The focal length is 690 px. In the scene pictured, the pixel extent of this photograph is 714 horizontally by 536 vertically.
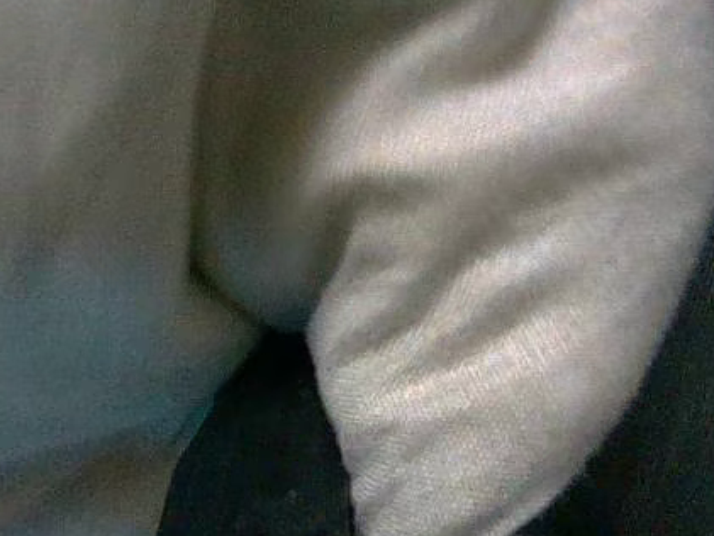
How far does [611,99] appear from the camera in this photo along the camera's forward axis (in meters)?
0.058

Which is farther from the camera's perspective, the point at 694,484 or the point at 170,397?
the point at 694,484

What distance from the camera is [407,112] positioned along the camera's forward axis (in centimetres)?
5.9

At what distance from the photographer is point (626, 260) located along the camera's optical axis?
59 mm

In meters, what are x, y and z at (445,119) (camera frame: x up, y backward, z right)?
(0.012, -0.059, 0.007)

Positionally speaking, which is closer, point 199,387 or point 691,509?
point 199,387

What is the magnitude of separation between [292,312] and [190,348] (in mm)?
11

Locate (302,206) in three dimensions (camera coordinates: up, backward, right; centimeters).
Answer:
(0.5, -6.1, -0.5)

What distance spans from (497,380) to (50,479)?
0.054 metres

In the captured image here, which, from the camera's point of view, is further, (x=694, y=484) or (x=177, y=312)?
(x=694, y=484)

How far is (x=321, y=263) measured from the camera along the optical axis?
0.206 feet

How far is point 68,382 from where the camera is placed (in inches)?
2.62

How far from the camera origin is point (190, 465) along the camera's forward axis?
63mm

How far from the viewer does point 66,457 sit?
0.077 m

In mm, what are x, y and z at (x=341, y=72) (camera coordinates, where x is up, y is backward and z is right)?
(17, -61, -1)

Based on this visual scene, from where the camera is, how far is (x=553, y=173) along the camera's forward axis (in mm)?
58

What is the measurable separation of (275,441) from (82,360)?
0.066 feet

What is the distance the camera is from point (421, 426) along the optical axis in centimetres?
6.0

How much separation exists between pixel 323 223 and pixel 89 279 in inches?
0.83
